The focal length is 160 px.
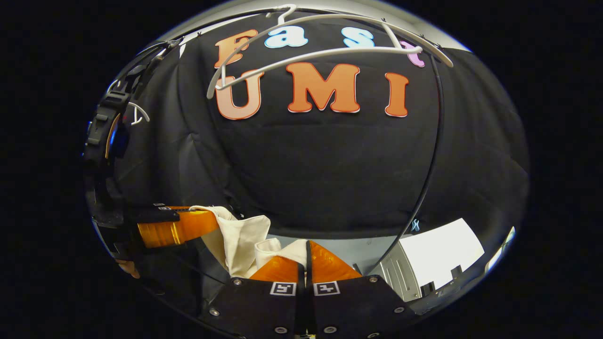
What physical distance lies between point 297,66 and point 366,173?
0.81 m

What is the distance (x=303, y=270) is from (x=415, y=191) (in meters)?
1.24

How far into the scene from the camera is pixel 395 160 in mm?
823

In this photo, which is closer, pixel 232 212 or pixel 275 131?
pixel 275 131

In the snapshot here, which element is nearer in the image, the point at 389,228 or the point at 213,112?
the point at 213,112

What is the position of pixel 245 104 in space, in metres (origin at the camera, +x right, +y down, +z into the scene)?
(-0.317, -0.423, 0.697)

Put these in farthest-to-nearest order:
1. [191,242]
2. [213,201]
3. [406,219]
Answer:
[406,219] > [213,201] > [191,242]

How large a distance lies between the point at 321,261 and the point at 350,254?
121.8 cm

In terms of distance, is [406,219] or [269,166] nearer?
[269,166]

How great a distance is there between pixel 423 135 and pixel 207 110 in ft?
4.75

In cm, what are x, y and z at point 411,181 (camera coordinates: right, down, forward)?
(80.1, 7.7, 89.4)

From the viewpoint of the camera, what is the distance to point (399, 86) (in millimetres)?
592

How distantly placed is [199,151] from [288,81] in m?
0.75

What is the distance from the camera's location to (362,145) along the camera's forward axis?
2.582 ft

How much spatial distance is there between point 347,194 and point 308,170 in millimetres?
330

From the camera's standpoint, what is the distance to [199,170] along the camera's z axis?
0.84 meters

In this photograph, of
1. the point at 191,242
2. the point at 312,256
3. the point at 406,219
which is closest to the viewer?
the point at 312,256

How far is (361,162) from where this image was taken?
839 millimetres

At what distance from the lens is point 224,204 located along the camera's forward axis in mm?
1047

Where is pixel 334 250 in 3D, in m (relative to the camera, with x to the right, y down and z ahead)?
(0.270, 0.755, 1.098)

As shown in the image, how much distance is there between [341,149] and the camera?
804mm

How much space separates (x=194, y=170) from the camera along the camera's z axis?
0.80 m

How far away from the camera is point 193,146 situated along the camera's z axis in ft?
2.58
